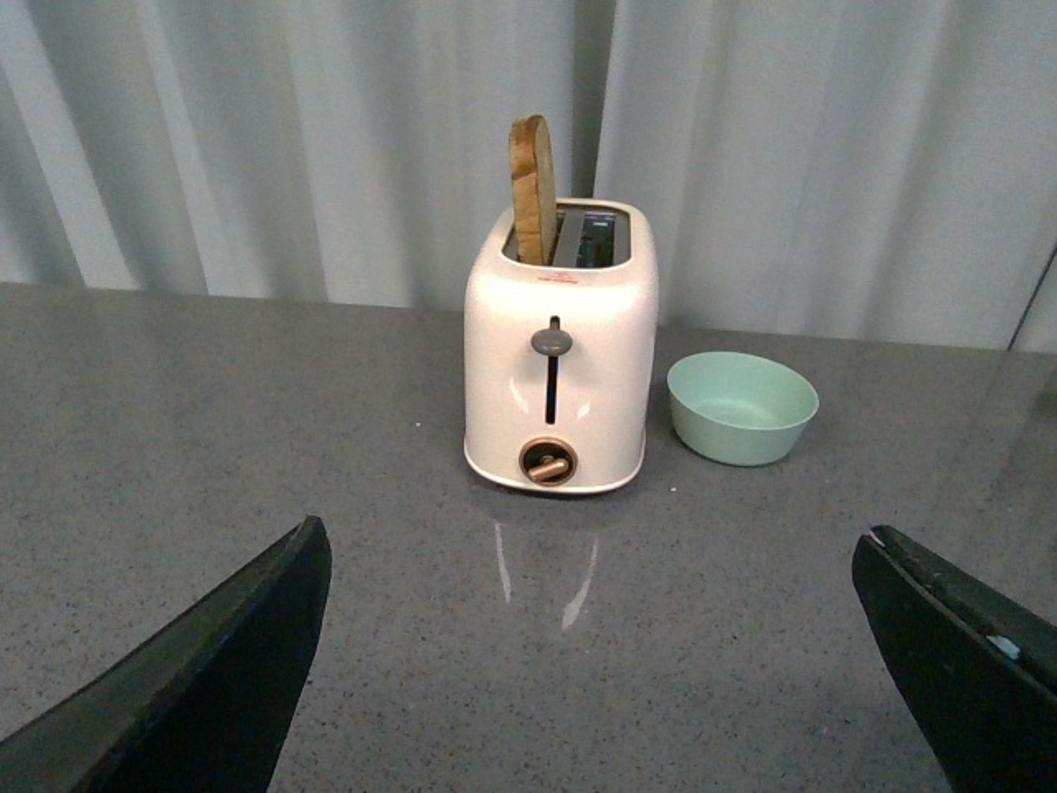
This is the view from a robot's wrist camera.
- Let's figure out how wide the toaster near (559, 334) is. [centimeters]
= 12.0
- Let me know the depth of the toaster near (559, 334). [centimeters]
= 37.9
